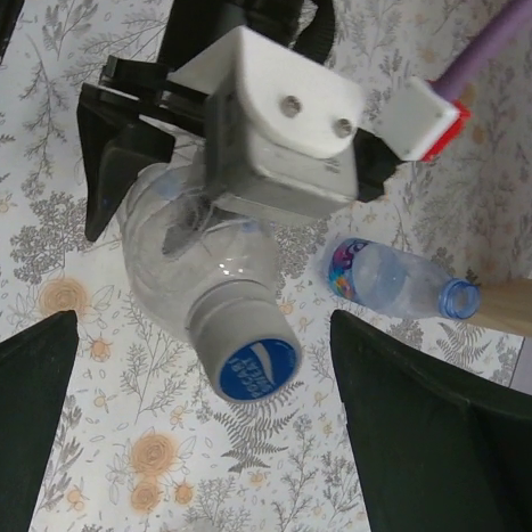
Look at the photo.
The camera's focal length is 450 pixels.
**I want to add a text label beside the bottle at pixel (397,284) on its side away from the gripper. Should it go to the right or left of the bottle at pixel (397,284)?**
Right.

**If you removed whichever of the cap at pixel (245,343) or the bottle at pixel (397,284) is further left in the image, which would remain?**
The bottle.

